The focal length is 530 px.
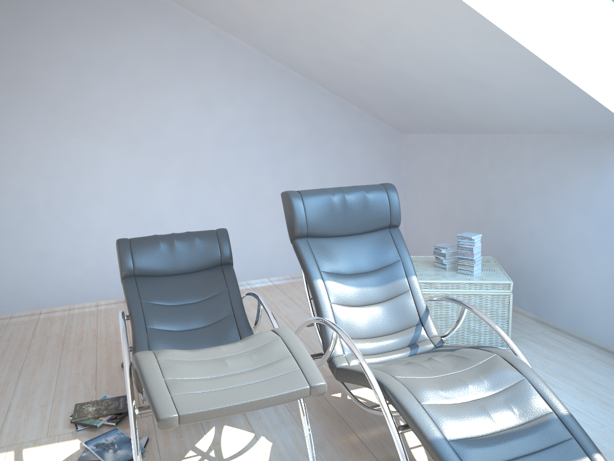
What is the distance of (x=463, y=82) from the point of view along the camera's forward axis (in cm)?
378

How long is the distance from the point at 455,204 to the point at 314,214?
2.51 metres

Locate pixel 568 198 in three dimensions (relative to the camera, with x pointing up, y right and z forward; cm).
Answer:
(23, 194, 394)

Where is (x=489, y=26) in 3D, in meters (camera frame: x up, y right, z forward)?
(1.10, 0.98, 2.87)

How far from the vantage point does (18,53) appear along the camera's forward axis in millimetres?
4550

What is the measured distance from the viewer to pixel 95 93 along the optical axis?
4.81 m

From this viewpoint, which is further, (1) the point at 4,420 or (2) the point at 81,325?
(2) the point at 81,325

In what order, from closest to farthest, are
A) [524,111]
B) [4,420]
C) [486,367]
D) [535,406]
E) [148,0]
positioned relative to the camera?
[535,406], [486,367], [4,420], [524,111], [148,0]

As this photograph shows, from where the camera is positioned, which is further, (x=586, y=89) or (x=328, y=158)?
(x=328, y=158)

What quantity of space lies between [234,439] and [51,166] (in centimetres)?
321

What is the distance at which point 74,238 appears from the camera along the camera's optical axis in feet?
16.3

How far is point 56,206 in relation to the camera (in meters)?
4.86

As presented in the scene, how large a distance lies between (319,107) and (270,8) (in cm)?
169

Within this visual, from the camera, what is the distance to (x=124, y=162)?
5.00 metres

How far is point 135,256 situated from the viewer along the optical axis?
3.40 metres

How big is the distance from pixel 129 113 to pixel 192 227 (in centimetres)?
124

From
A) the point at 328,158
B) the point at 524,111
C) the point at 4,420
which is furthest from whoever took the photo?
the point at 328,158

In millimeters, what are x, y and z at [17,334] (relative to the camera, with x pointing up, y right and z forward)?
(-873, -2432, 4462)

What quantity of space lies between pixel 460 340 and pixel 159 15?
12.6 ft

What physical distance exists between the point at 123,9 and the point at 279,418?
382cm

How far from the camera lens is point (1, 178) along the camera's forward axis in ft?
15.3

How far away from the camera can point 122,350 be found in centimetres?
256

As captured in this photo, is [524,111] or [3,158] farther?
[3,158]
